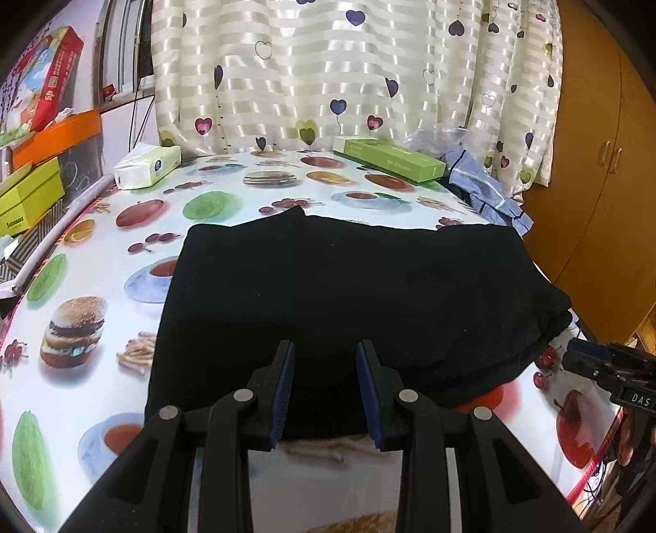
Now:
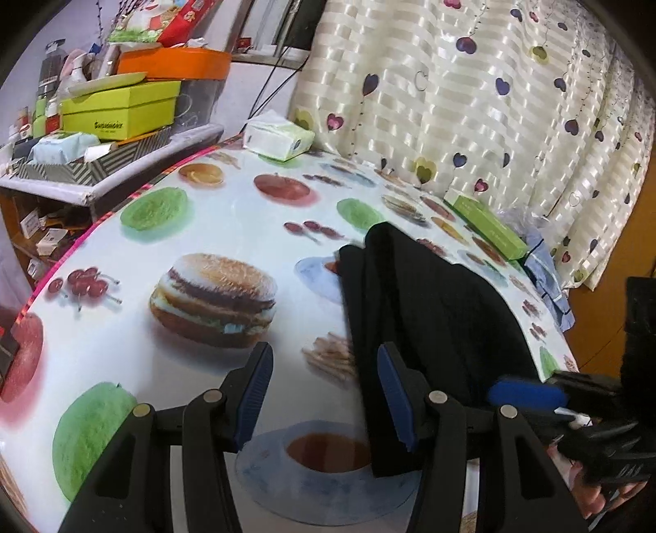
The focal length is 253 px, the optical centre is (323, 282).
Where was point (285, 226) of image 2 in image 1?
[129, 249]
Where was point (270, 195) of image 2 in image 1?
[125, 226]
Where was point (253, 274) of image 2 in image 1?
[94, 303]
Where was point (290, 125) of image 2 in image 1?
[152, 150]
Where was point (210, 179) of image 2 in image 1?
[84, 234]
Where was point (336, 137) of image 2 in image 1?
[210, 138]
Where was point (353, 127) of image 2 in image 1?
[218, 122]
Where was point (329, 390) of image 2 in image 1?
[132, 385]
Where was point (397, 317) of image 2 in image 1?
[189, 298]
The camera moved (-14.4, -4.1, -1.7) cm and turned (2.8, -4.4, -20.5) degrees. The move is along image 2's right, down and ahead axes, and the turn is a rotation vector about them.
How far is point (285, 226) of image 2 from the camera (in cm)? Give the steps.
Match in image 1: (129, 249)
Lens distortion: too large to triangulate
Estimated depth ≈ 26.7 cm
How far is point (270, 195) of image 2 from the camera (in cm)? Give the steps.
Match in image 1: (125, 226)
Lens distortion: too large to triangulate
Estimated depth ≈ 30.8 cm
